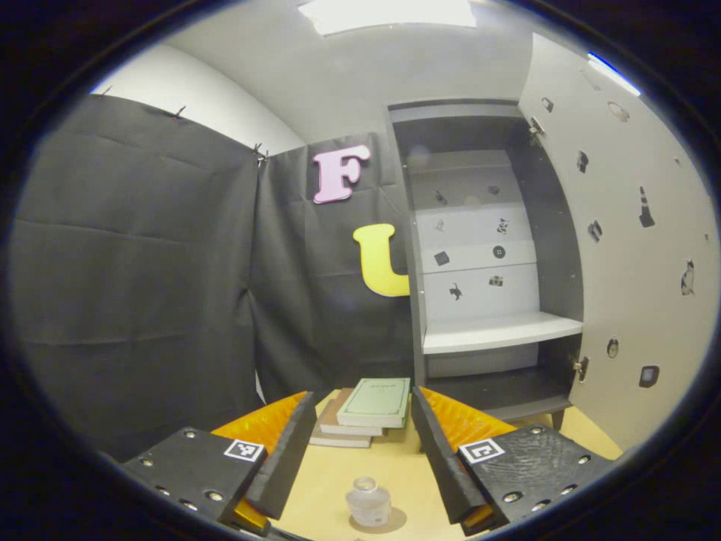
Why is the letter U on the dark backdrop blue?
It's not blue, it's yellow.

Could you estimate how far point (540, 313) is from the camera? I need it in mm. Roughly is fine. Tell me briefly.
Looks like 582mm.

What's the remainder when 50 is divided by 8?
The remainder is 2, since 8 times 6 is 48.

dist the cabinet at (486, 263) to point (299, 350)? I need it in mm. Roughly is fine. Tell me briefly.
Just about 898mm.

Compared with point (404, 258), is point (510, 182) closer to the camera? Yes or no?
yes

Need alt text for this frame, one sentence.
A wide-angle view from a two-finger gripper over a table with a small jar and stacked books, next to an open cabinet and a black curtain.

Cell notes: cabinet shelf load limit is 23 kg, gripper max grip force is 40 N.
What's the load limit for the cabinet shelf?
The cabinet shelf's load limit is 23 kg.

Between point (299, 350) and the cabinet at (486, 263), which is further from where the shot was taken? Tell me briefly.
Probably point (299, 350).

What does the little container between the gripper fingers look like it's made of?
Clear glass or plastic

